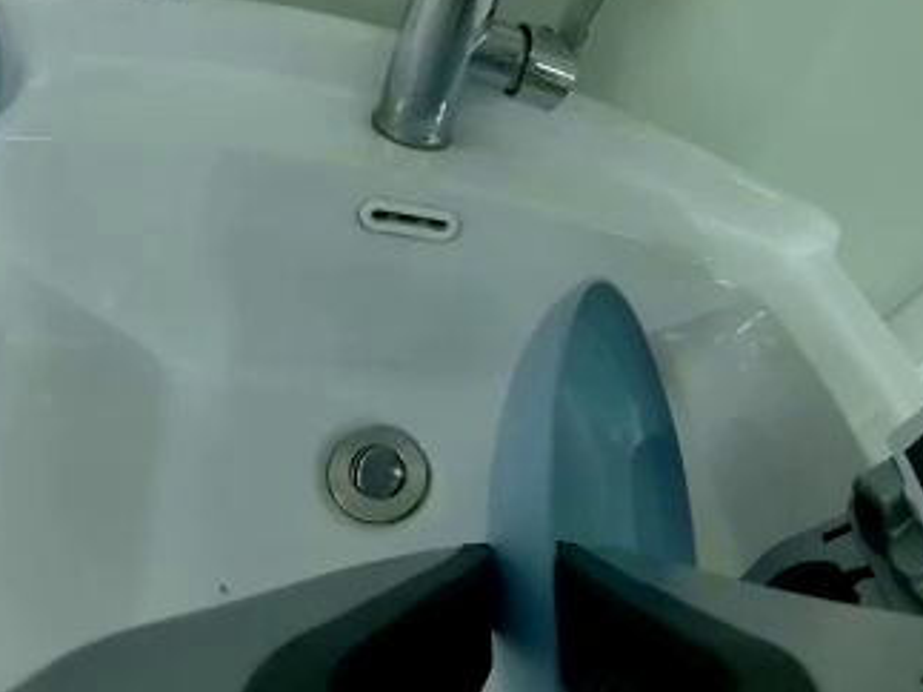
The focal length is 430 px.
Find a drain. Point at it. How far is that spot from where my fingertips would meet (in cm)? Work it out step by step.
Where the fingertips would meet: pixel (542, 529), depth: about 11.0 cm
Drain: pixel (378, 476), depth: about 25.0 cm
Forward = object depth - fingertip depth = 25.0 - 11.0 = 14.0 cm
Right of the fingertips: about -9.0 cm
Down from the fingertips: about 3.5 cm
Total distance = sqrt(forward^2 + right^2 + down^2) = sqrt(14.0^2 + (-9.0)^2 + 3.5^2) = 17.0 cm
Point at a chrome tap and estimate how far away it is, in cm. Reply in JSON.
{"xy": [447, 44], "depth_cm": 19.5}
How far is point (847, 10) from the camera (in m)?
0.365
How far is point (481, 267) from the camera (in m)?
0.257
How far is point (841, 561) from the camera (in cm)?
14.8
